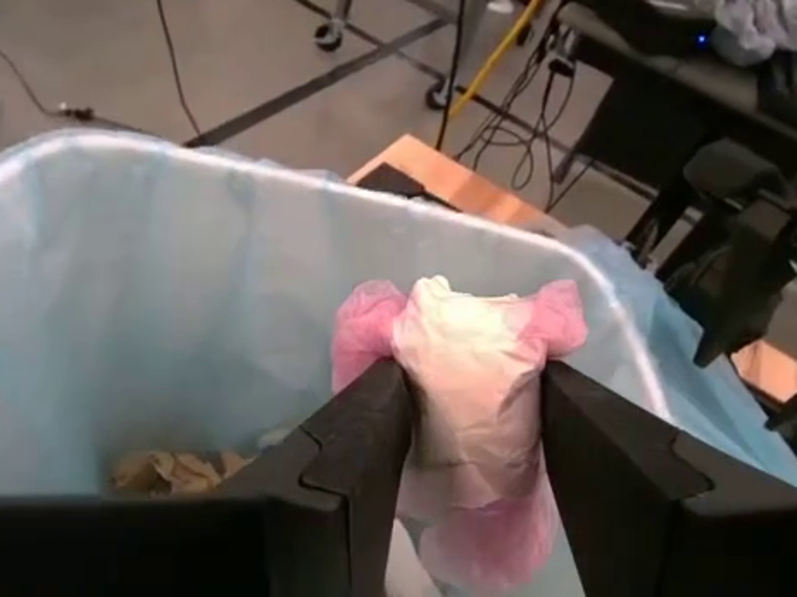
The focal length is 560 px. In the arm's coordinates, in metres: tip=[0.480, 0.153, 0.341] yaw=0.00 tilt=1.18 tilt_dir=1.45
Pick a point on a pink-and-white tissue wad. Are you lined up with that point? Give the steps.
Pink-and-white tissue wad: pixel (471, 349)
Where the gripper would land if lowered straight down: (477, 389)
Error right in the image ≈ -0.005 m
Error up in the image ≈ 0.000 m
Image right, in the arm's axes = (cos(yaw), sin(yaw)) = (cos(0.00), sin(0.00)) = (1.000, 0.000)
Image up, in the arm's axes = (-sin(yaw), cos(yaw)) = (0.000, 1.000)
Move = error right × image right + error up × image up = -0.005 × (1.000, 0.000) + 0.000 × (0.000, 1.000) = (-0.005, 0.000) m
Goal = tip + move = (0.480, 0.153) + (-0.005, 0.000) = (0.475, 0.153) m
Distance to move = √((-0.005)² + 0.000²) = 0.005 m
Lined up (within 0.02 m)? 0.005 < 0.02, so yes
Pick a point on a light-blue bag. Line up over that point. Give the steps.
Light-blue bag: pixel (128, 321)
Where the gripper would land if lowered straight down: (477, 389)
Error right in the image ≈ -0.111 m
Error up in the image ≈ 0.104 m
Image right, in the arm's axes = (cos(yaw), sin(yaw)) = (cos(0.00), sin(0.00)) = (1.000, 0.000)
Image up, in the arm's axes = (-sin(yaw), cos(yaw)) = (0.000, 1.000)
Move = error right × image right + error up × image up = -0.111 × (1.000, 0.000) + 0.104 × (0.000, 1.000) = (-0.111, 0.104) m
Goal = tip + move = (0.480, 0.153) + (-0.111, 0.104) = (0.369, 0.257) m
Distance to move = √((-0.111)² + 0.104²) = 0.152 m
Lined up before moving (within 0.02 m)? 0.152 ≥ 0.02, so no
